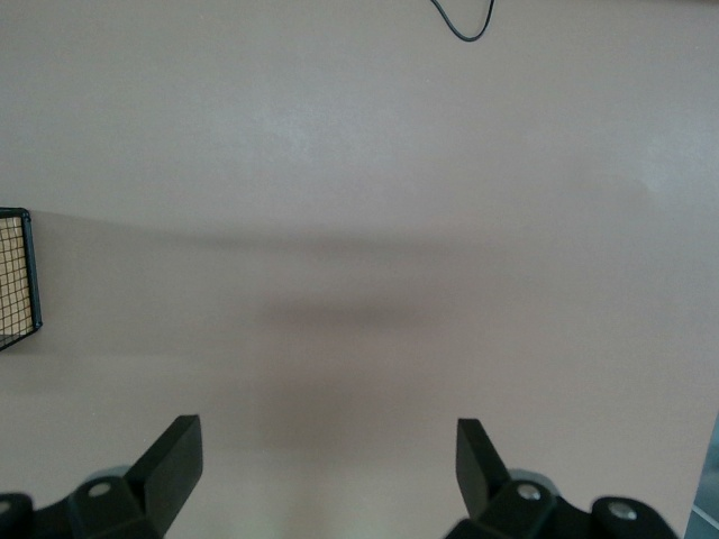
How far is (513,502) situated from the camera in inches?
3.98

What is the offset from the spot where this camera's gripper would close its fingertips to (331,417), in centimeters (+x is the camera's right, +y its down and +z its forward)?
(-3.4, 15.5, 47.5)

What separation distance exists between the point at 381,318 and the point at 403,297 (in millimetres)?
44

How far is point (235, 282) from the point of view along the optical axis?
0.584m

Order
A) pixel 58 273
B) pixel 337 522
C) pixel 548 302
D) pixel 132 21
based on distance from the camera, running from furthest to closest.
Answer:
pixel 337 522, pixel 548 302, pixel 58 273, pixel 132 21

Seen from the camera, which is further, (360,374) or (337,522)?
(337,522)

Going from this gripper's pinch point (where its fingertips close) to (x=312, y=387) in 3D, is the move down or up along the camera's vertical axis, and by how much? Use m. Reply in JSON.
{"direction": "down", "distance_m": 0.109}

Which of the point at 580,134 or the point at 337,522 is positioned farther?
the point at 337,522

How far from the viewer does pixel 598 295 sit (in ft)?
2.106

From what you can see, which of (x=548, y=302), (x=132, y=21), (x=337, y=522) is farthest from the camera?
(x=337, y=522)

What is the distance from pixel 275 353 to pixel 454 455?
0.322 metres

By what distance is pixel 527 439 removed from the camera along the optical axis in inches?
26.78

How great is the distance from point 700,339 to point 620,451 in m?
0.219

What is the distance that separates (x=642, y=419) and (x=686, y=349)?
13.1cm

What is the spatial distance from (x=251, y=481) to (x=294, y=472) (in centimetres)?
6.6

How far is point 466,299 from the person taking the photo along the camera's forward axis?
622 millimetres

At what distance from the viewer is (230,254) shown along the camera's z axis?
0.576 meters

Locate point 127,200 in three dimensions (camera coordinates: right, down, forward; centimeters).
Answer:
(-29.9, -9.0, 54.9)

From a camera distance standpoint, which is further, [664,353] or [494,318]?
[664,353]

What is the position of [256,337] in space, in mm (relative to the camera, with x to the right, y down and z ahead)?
(-146, 92, 602)

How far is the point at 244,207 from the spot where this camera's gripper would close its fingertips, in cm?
44.9

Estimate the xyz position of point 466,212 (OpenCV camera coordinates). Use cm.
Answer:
(14.3, -8.0, 59.6)

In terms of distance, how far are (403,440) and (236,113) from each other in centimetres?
51.9

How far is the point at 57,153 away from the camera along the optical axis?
0.529m

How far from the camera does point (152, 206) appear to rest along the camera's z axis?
0.553 m

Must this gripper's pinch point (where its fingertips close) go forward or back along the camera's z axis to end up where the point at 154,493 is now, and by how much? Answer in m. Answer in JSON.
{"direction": "back", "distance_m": 0.048}

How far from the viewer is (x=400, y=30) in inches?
21.26
